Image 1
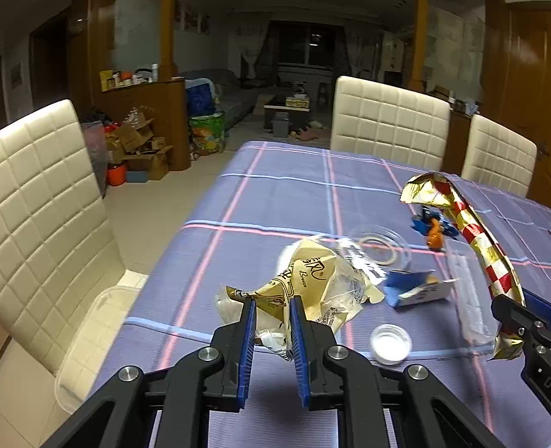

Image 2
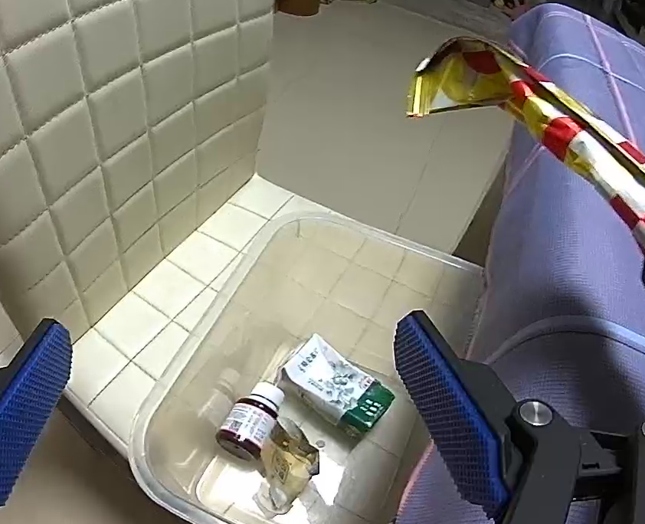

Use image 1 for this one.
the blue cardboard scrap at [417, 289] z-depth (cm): 23.9
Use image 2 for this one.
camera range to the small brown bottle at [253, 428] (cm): 38.5
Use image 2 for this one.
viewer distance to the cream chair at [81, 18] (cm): 26.2
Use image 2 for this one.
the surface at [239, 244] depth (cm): 57.8
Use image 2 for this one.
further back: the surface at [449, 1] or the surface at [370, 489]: surface at [449, 1]
